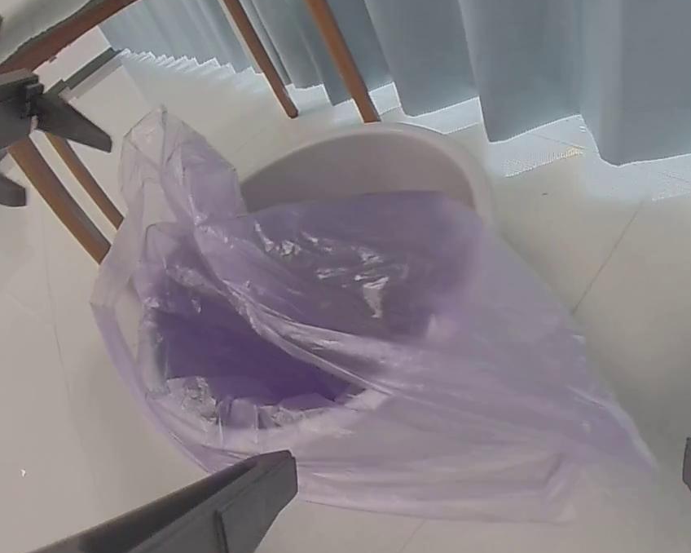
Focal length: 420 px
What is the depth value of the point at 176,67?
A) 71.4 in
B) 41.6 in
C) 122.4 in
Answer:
A) 71.4 in
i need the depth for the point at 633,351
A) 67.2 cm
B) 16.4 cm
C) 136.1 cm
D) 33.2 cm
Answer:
D) 33.2 cm
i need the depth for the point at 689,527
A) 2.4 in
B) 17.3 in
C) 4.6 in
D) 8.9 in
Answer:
D) 8.9 in
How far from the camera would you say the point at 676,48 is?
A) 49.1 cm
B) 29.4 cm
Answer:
B) 29.4 cm
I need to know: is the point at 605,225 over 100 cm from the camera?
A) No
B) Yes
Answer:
A) No
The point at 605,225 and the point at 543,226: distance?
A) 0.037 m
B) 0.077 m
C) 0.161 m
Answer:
B) 0.077 m
